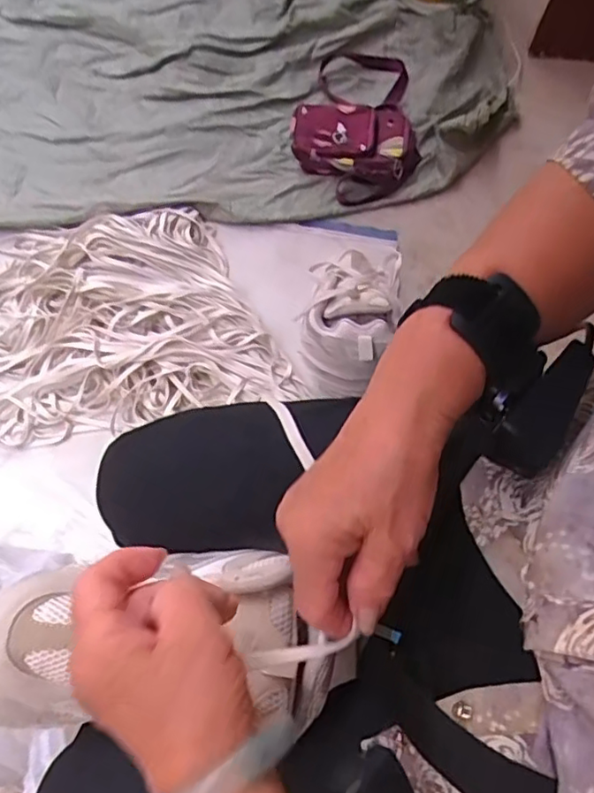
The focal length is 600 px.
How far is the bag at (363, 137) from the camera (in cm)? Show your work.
Edges: (352, 52), (352, 207)
Real size: about 25.4 cm
Size in the image = 207 - 52 = 155 px
Distance from the camera = focal length * real size / size in the image = 600 * 25.4 / 155 = 98.3 cm
